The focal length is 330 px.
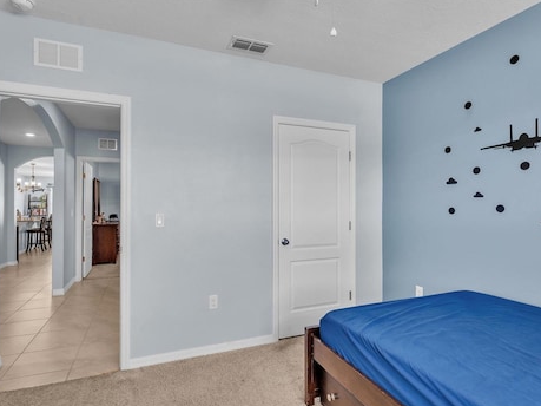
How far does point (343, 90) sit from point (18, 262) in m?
7.88

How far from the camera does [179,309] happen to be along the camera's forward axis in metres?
2.74

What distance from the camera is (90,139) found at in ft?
18.2

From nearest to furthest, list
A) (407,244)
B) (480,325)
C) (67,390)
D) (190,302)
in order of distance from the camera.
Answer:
(480,325) → (67,390) → (190,302) → (407,244)

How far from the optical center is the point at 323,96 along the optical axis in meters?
3.32

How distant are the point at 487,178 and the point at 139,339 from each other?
3.00 metres

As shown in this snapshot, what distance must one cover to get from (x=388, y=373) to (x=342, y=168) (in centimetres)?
225

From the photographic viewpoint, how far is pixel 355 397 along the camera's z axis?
5.36 ft

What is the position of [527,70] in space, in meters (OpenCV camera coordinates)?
(1.77, -0.91, 2.29)

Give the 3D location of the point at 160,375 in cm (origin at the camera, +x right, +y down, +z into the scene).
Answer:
(-82, 129, 244)

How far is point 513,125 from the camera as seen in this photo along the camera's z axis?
2376 millimetres

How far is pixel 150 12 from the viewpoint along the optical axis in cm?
233

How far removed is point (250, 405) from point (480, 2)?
3037 mm

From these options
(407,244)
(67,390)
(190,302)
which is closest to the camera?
(67,390)

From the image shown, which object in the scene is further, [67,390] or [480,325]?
[67,390]

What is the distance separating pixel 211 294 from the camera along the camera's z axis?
285 cm

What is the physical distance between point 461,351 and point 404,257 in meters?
1.92

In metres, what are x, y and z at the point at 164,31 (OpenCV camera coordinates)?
(-0.83, -1.33, 2.57)

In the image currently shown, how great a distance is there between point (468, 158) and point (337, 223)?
1.28 metres

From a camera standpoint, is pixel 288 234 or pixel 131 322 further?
pixel 288 234

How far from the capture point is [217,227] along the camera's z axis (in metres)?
2.88

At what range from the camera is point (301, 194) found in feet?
10.5
